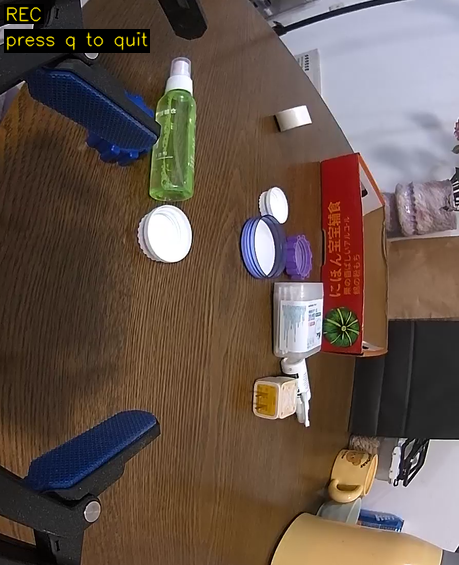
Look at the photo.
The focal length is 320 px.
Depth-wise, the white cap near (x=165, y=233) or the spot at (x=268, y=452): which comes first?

It looks like the white cap near (x=165, y=233) is nearer.

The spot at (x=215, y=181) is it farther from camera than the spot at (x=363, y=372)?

Nope.

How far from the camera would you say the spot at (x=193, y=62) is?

253 mm, roughly.

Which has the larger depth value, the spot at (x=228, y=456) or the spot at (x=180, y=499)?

The spot at (x=228, y=456) is further.

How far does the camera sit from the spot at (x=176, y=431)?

The depth is 224 mm.

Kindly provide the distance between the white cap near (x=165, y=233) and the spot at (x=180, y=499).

The distance is about 216 mm.

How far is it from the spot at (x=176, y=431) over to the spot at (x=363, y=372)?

Close to 499 mm.

